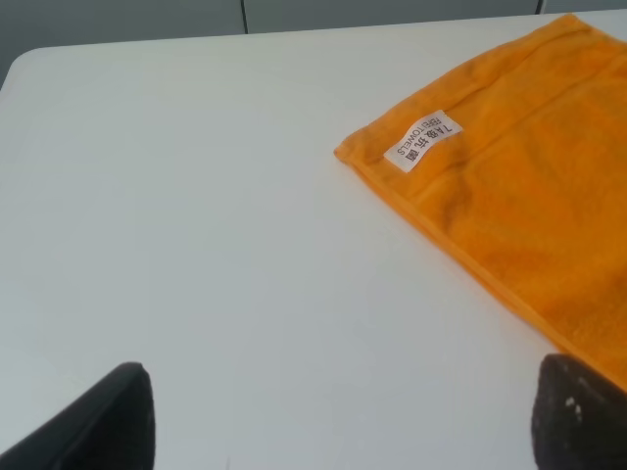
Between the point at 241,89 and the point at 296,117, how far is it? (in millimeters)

66 millimeters

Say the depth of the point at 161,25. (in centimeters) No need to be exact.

79 centimeters

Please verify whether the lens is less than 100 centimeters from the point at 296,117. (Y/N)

Y

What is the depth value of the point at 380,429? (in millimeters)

339 millimeters

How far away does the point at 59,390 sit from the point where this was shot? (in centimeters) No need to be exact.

37 centimeters

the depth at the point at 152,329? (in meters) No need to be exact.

0.39 meters

